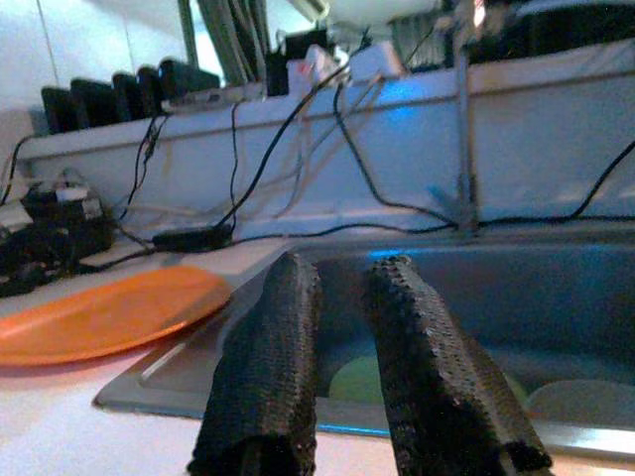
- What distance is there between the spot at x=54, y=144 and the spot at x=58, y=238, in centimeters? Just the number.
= 22.3
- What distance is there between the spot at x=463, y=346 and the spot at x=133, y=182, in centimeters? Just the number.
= 83.3
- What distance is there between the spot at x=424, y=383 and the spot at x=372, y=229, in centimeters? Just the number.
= 60.2
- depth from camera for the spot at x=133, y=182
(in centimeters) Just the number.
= 79.2
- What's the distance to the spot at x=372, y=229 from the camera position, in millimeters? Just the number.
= 661
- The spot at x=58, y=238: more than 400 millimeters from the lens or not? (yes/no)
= yes
